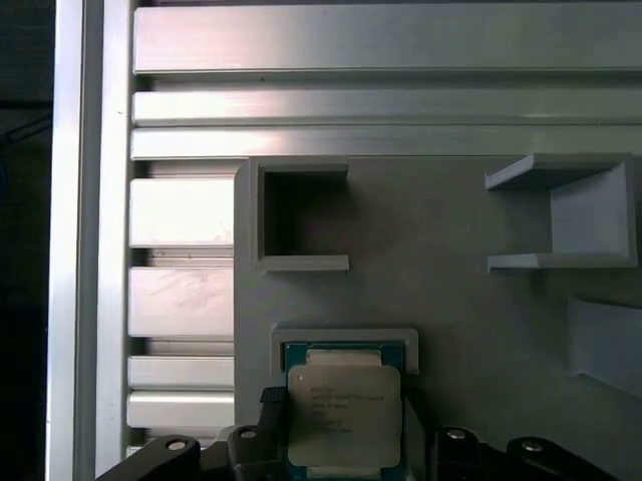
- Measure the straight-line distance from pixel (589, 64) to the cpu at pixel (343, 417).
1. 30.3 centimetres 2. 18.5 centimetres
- 2. 18.5 centimetres
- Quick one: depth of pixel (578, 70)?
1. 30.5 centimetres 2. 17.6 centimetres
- 2. 17.6 centimetres
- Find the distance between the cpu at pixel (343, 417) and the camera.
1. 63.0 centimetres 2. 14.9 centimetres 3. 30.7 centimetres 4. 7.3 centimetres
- 2. 14.9 centimetres
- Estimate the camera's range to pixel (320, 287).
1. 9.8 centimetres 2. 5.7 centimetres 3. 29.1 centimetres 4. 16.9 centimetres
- 4. 16.9 centimetres
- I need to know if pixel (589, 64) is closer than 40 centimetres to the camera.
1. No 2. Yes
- 2. Yes
